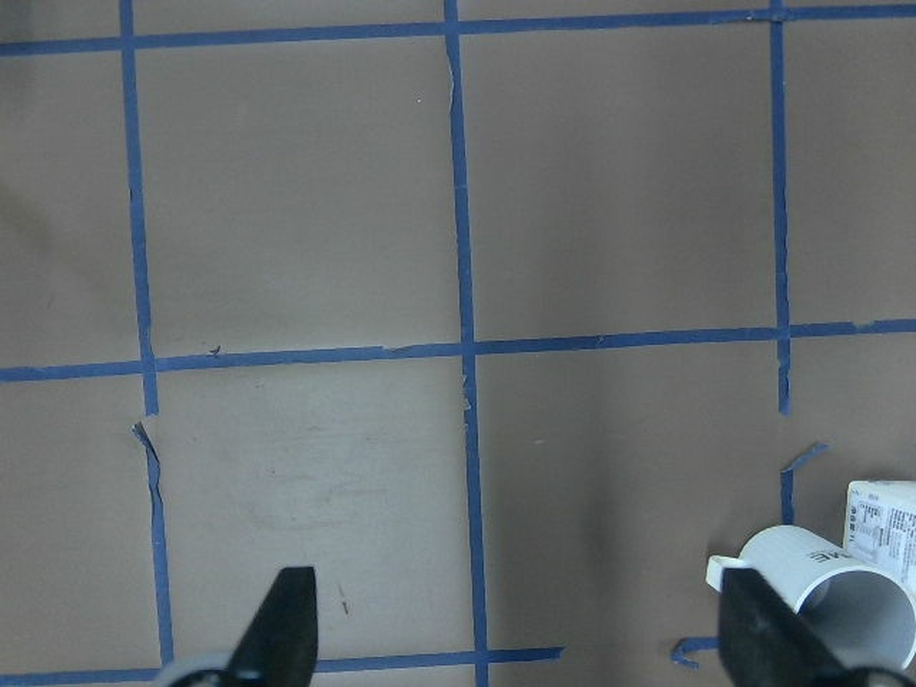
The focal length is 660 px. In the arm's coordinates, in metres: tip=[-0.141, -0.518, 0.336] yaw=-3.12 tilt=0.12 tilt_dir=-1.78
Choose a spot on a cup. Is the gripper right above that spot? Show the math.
Cup: at (837, 596)
Where the gripper would land: (470, 422)
Error right in the image ≈ 0.270 m
Error up in the image ≈ -0.132 m
Image right, in the arm's axes = (cos(yaw), sin(yaw)) = (cos(-3.12), sin(-3.12)) = (-1.000, -0.022)
Image up, in the arm's axes = (-sin(yaw), cos(yaw)) = (0.022, -1.000)
Move = error right * image right + error up * image up = 0.270 * (-1.000, -0.022) + (-0.132) * (0.022, -1.000) = (-0.273, 0.126) m
Goal = tip + move = (-0.141, -0.518) + (-0.273, 0.126) = (-0.414, -0.392) m
Length of the move = sqrt((-0.273)^2 + 0.126^2) = 0.301 m
Lined up (within 0.02 m)? 0.301 >= 0.02, so no
